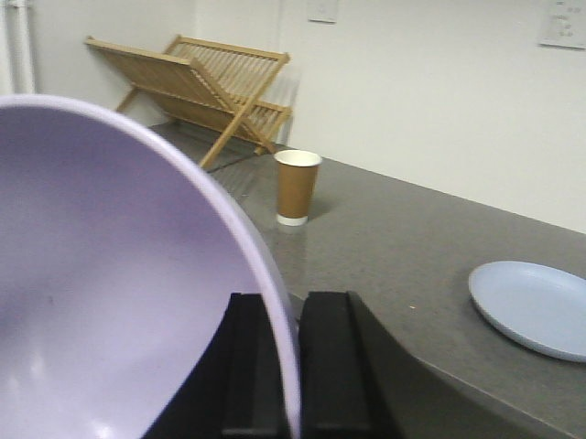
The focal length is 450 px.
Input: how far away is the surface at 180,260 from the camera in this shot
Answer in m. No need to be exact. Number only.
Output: 0.16
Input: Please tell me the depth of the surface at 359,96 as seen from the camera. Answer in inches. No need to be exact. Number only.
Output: 47
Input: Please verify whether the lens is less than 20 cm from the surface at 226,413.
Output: Yes.
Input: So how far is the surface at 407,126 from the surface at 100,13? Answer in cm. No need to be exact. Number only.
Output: 87
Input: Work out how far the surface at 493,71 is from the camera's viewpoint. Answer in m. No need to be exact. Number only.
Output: 0.98
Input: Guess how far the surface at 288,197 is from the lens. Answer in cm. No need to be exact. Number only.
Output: 86
